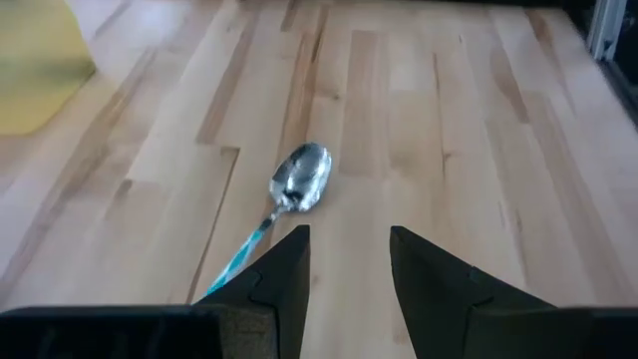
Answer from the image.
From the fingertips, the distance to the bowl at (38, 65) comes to 13.0 inches.
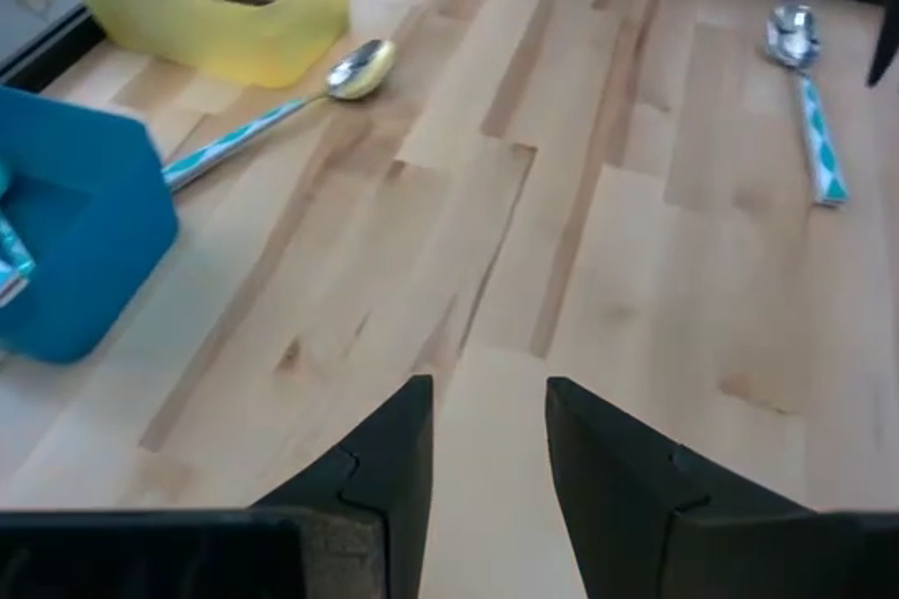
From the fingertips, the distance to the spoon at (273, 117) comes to 12.5 inches.
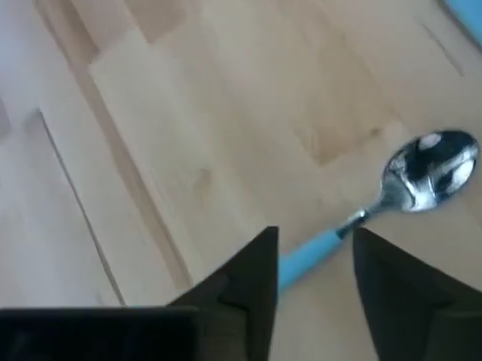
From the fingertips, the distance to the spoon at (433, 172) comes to 2.3 inches.
